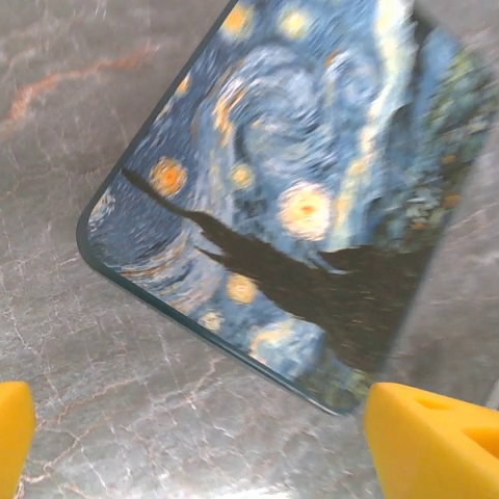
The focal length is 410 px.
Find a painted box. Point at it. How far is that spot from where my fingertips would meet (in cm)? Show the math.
Where the fingertips would meet: pixel (198, 401), depth ≈ 9.4 cm
Painted box: pixel (303, 199), depth ≈ 15.7 cm
Ahead = object depth − fingertip depth = 15.7 − 9.4 = 6.3 cm
Right of the fingertips ≈ 4.1 cm
Down from the fingertips ≈ -5.4 cm
Distance = √(ahead² + right² + down²) = √(6.3² + 4.1² + (-5.4)²) = 9.3 cm
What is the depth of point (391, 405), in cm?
8.3
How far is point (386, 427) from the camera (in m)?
0.085
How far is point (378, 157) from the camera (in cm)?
16.7
